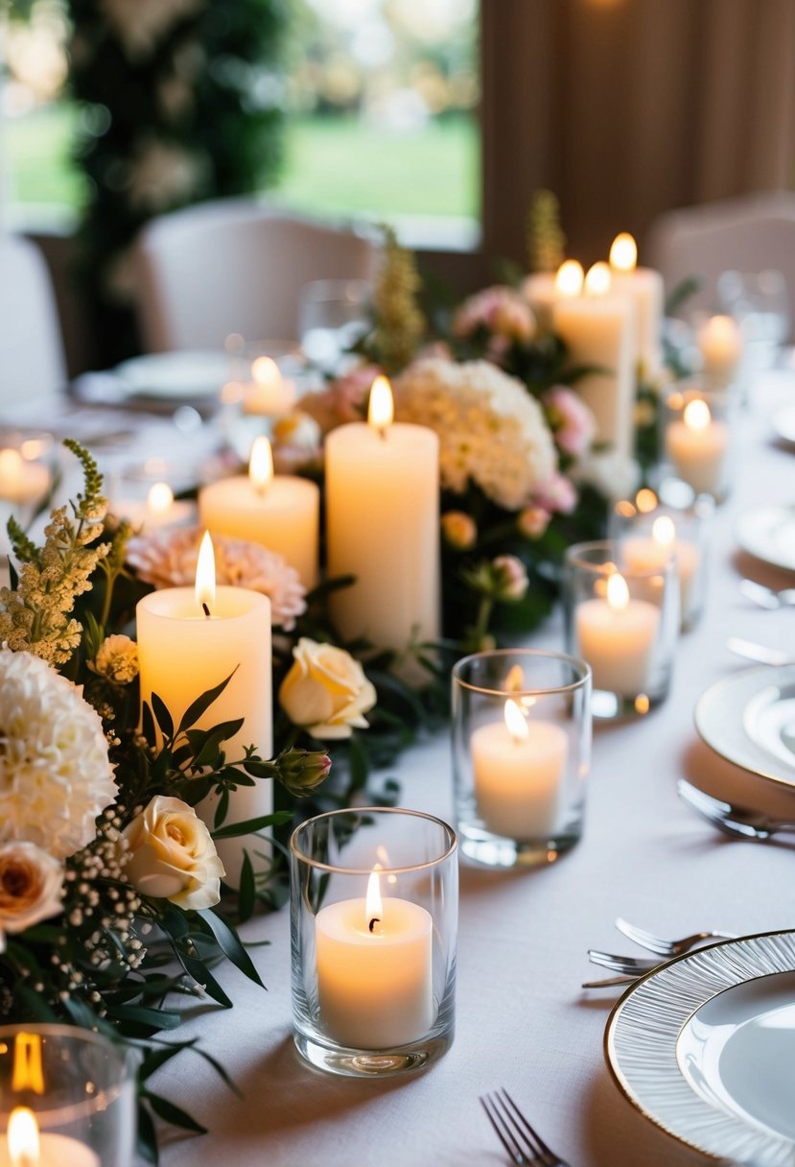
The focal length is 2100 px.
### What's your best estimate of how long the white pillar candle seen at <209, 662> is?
about 18.8 centimeters

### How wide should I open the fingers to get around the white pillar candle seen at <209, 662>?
about 7.2 centimeters

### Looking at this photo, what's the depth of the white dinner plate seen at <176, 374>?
about 250.6 centimeters

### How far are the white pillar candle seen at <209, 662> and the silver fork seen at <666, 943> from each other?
about 29.8 centimeters

